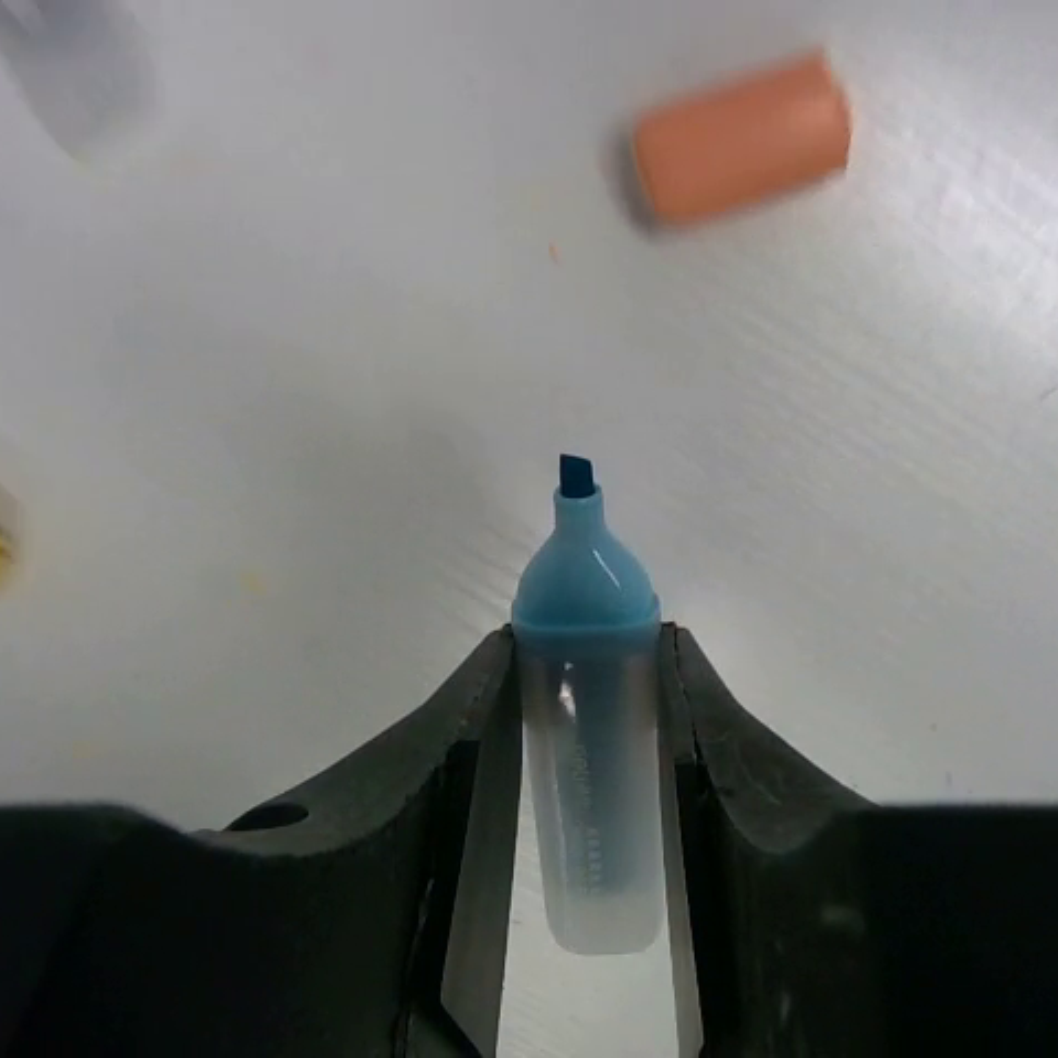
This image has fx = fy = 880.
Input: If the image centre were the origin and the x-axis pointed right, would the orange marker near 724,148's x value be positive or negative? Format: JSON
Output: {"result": "positive"}
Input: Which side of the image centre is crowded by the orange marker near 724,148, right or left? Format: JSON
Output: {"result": "right"}
